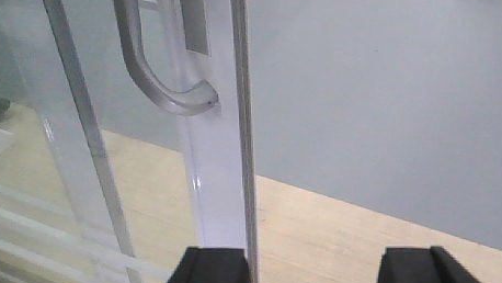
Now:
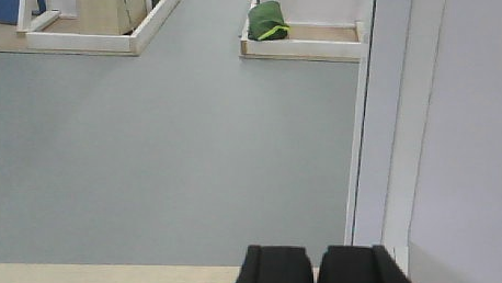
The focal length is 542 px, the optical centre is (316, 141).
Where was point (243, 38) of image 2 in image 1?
out of view
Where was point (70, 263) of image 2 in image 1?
[268, 177]
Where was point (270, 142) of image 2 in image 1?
[472, 92]
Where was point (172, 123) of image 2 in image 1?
[377, 51]
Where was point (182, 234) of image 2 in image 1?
[367, 173]
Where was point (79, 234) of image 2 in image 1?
[279, 149]
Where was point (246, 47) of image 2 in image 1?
out of view
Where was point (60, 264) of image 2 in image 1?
[260, 176]
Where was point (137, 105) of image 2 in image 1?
[347, 25]
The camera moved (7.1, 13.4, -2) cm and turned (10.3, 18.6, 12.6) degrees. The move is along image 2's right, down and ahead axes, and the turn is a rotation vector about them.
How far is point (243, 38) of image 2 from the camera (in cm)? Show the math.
Match in image 1: out of view, so can't triangulate
Depth by eye ≈ 285.4 cm
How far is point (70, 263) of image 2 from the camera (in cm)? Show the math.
Match in image 1: (268, 177)
Lens distortion: small
Without the rotation = (268, 177) rotated by (-10.3, -18.6, -12.6) degrees = (97, 317)
Disparity in y = 317 - 263 = 54 px
Pixels from centre = 317 - 141 = 176 px
Depth = (focal length · move down - pixels from centre · move ahead) / disparity = (542 · 13.4 - 176 · (-2)) / 54 = (7262.8 - (-352)) / 54 = 7614.8 / 54 = 141.0 cm
